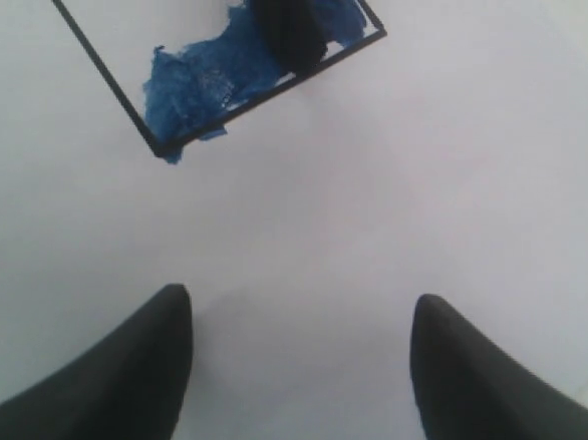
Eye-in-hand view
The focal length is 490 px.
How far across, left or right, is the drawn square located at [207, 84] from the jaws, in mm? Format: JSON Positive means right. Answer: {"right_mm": -32}
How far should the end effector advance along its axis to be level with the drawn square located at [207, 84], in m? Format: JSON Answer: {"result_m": 0.063}
